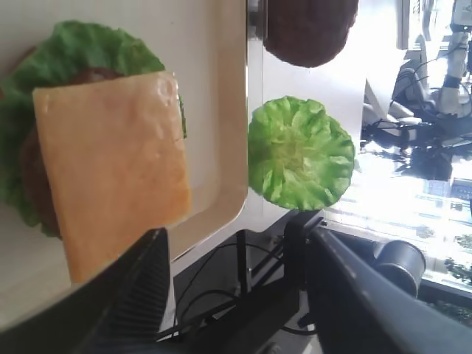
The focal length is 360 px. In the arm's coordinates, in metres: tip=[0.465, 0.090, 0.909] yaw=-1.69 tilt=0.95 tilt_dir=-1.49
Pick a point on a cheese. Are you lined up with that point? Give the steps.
Cheese: pixel (112, 139)
Spot straight below the gripper: (103, 202)
Offset right in the picture ≈ 0.008 m
Offset up in the picture ≈ 0.027 m
Picture right, in the arm's axes = (cos(yaw), sin(yaw)) = (cos(-1.69), sin(-1.69)) = (-0.119, -0.993)
Picture up, in the arm's axes = (-sin(yaw), cos(yaw)) = (0.993, -0.119)
Move = offset right × picture right + offset up × picture up = 0.008 × (-0.119, -0.993) + 0.027 × (0.993, -0.119) = (0.026, -0.011) m
New position = tip + move = (0.465, 0.090) + (0.026, -0.011) = (0.491, 0.079) m
Length of the move = √(0.026² + (-0.011)²) = 0.028 m
Lined up (within 0.02 m)? 0.028 ≥ 0.02, so no
